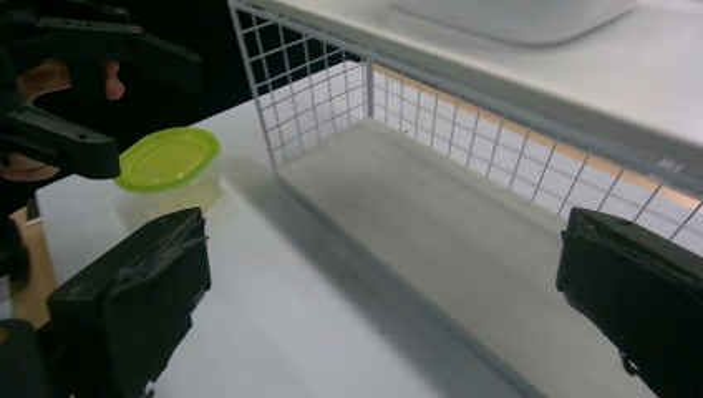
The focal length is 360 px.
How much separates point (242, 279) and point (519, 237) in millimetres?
251

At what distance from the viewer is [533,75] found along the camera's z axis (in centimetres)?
14.4

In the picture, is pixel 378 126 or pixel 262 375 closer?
pixel 262 375

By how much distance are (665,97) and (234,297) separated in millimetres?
309

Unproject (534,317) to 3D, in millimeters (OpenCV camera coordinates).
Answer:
(137, 89, 266)

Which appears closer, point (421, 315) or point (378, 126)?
point (421, 315)

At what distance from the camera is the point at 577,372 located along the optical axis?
237 mm

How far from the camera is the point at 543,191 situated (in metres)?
0.378

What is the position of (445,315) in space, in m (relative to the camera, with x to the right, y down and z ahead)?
(0.072, 0.090, 0.275)

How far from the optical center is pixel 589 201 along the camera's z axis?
36.3 centimetres

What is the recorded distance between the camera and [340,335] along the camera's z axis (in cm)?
28.4

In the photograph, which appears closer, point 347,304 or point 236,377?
point 236,377

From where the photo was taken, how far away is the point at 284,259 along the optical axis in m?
0.340

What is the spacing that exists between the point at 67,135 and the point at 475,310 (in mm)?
272

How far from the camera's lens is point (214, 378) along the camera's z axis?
26.6 centimetres

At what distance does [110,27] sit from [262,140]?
269 millimetres

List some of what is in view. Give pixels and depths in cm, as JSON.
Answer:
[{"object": "green-lidded tub", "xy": [169, 158], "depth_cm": 37.4}]

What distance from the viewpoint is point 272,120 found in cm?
51.5
